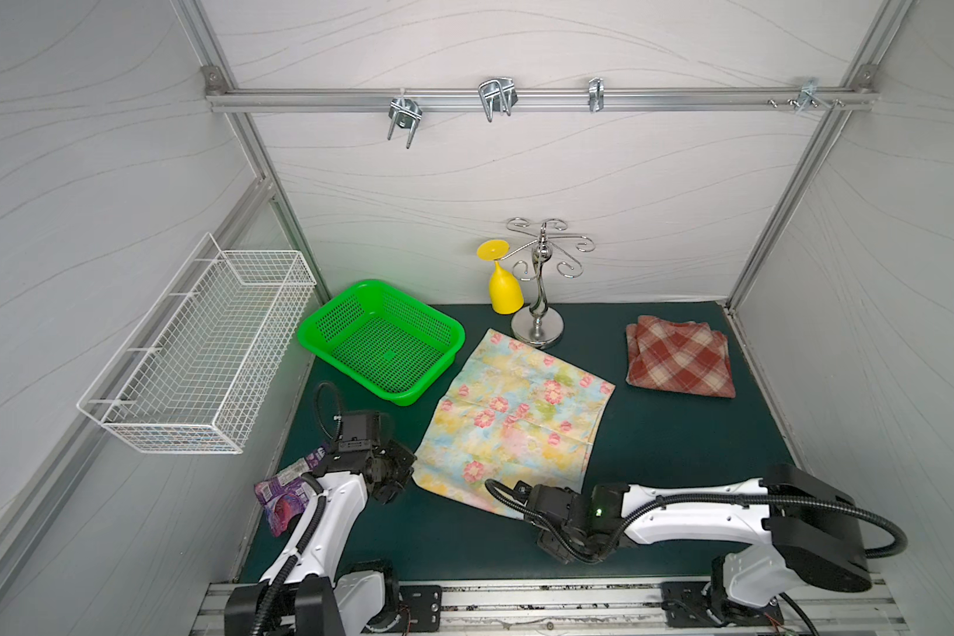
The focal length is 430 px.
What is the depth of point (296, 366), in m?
1.086
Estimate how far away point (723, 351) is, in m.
1.109
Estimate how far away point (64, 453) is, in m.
0.515
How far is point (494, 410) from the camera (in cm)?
100.0
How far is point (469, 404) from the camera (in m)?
1.022
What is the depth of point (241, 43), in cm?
77.7
